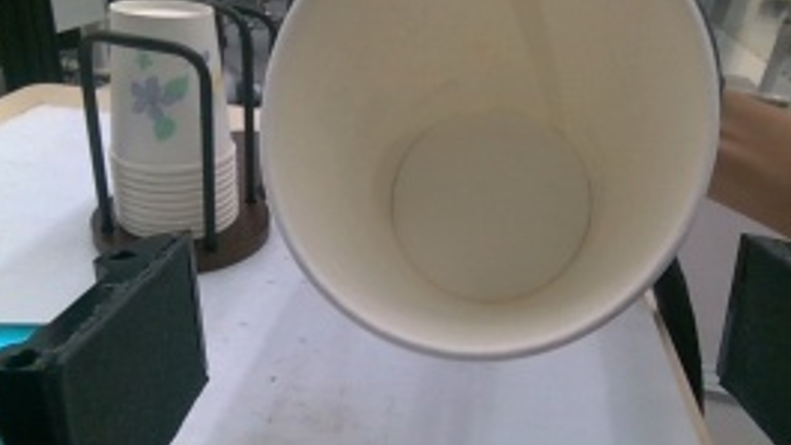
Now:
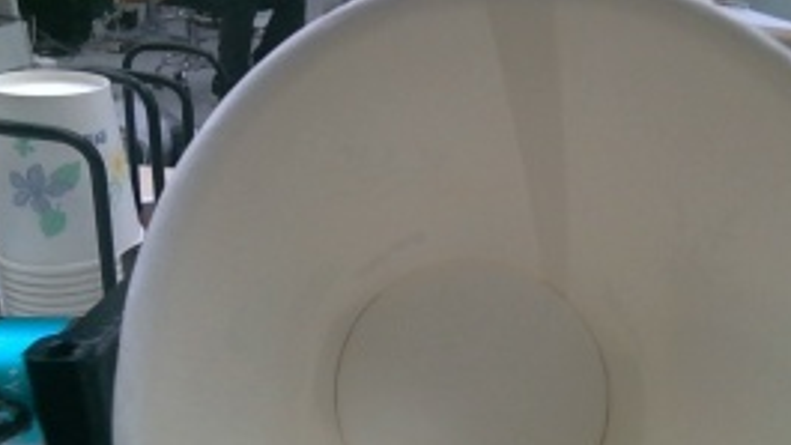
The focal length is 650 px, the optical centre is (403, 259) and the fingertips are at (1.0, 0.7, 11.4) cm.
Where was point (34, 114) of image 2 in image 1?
[153, 32]
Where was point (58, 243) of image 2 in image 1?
[168, 146]
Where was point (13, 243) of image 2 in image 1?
[131, 146]
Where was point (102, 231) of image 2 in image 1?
[206, 137]
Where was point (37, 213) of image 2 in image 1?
[152, 120]
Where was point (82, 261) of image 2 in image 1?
[187, 163]
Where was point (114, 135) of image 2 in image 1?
[216, 57]
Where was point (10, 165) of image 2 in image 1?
[131, 77]
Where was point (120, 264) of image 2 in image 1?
[219, 168]
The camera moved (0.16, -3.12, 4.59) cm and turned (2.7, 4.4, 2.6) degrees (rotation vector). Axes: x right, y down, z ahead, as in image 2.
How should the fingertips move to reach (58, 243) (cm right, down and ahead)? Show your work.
Same point in image 1: (168, 146)
Lens distortion: small
With the camera's turn undone = (168, 146) rotated by (-2.7, -4.4, -2.6) degrees = (107, 186)
Parallax in y = 186 - 243 = -57 px
Pixels from centre = 186 - 259 = -73 px
Depth = (focal length * move down - pixels from centre * move ahead) / parallax = (650 * (-3.12) - (-73) * 4.59) / (-57) = (-2028 - (-335.07)) / (-57) = -1692.93 / (-57) = 29.7 cm
Right of the camera = (x - centre x) * depth / focal length = (58 - 403) * 29.7 / 650 = -15.8 cm
Down from the camera = (y - centre y) * depth / focal length = (243 - 259) * 29.7 / 650 = -0.7 cm
Offset = (right, down, depth) - fingertips = (-15.8, -0.7, 29.7) - (1.0, 0.7, 11.4) = (-16.8, -1.4, 18.3) cm
Is that point where the fingertips would close? no
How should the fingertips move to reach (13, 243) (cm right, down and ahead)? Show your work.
Same point in image 1: (131, 146)
Lens distortion: small
With the camera's turn undone = (131, 146) rotated by (-2.7, -4.4, -2.6) degrees = (68, 188)
Parallax in x = 68 - 13 = 55 px
Pixels from centre = 68 - 403 = -335 px
Depth = (focal length * move right - pixels from centre * move ahead) / parallax = (650 * 0.16 - (-335) * 4.59) / 55 = (104 - (-1537.65)) / 55 = 1641.65 / 55 = 29.8 cm
Right of the camera = (x - centre x) * depth / focal length = (13 - 403) * 29.8 / 650 = -17.9 cm
Down from the camera = (y - centre y) * depth / focal length = (243 - 259) * 29.8 / 650 = -0.7 cm
Offset = (right, down, depth) - fingertips = (-17.9, -0.7, 29.8) - (1.0, 0.7, 11.4) = (-18.9, -1.4, 18.4) cm
Is that point where the fingertips would close? no
